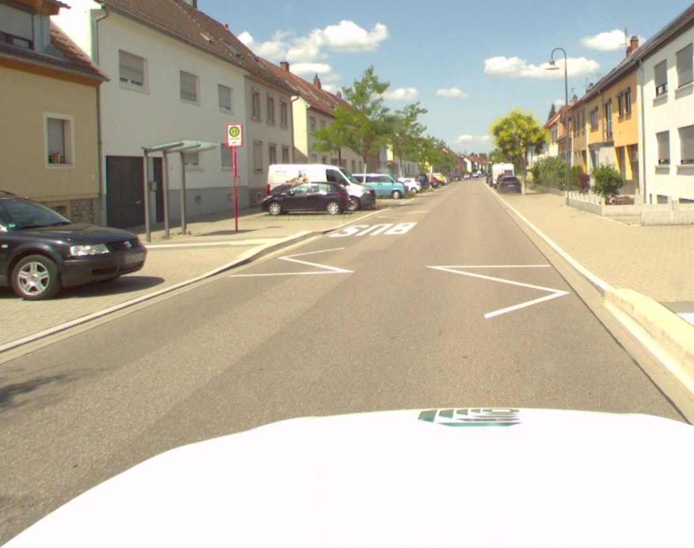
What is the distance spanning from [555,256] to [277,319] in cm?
623

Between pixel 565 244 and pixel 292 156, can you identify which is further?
pixel 292 156

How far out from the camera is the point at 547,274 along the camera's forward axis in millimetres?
9352

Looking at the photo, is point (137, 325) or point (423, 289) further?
point (423, 289)

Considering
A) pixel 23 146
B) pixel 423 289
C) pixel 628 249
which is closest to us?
pixel 423 289

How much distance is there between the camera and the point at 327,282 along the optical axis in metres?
9.71

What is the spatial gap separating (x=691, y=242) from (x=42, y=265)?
11.2 m

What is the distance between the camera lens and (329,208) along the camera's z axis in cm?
2785

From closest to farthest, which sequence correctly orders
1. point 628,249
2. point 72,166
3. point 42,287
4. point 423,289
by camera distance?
point 423,289 → point 42,287 → point 628,249 → point 72,166

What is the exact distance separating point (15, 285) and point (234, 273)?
3230 mm

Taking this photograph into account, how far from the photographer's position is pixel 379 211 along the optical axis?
99.9 feet

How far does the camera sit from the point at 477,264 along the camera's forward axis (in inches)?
429

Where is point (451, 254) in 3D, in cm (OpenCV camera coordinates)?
(212, -38, 1223)

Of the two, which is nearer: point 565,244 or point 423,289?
point 423,289

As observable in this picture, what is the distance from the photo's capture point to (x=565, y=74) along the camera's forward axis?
1017 inches

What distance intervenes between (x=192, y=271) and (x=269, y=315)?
184 inches

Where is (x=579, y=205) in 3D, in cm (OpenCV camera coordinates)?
(952, -265, 2405)

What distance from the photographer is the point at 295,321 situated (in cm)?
722

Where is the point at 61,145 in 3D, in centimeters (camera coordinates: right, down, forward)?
(-828, -393, 2011)

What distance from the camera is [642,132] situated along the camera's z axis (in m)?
26.6

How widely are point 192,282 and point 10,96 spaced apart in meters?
10.5

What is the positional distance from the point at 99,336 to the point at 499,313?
4269 mm

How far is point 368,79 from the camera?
31986 mm
